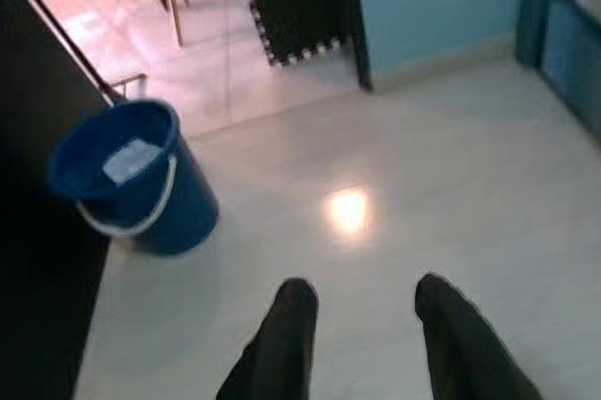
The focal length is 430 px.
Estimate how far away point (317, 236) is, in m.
0.934
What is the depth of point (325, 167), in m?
1.049
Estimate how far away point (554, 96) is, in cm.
101.5
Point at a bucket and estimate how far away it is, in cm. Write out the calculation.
Position in the image: (126, 165)
Opposite edges: (97, 116), (161, 254)
Apparent size = √((161 − 97)² + (254 − 116)²) = 152 px
Actual size ≈ 33.1 cm
Distance from the camera = focal length × actual size / apparent size = 430 × 33.1 / 152 = 93.6 cm
